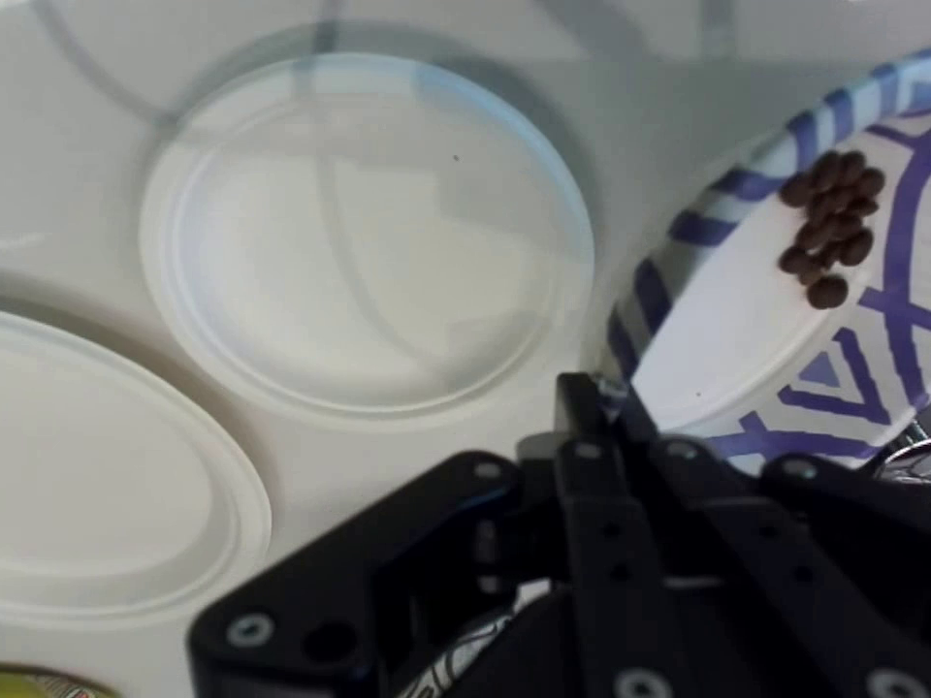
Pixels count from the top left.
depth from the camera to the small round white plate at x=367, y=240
Looks like 0.24m.
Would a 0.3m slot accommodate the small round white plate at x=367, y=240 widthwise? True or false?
true
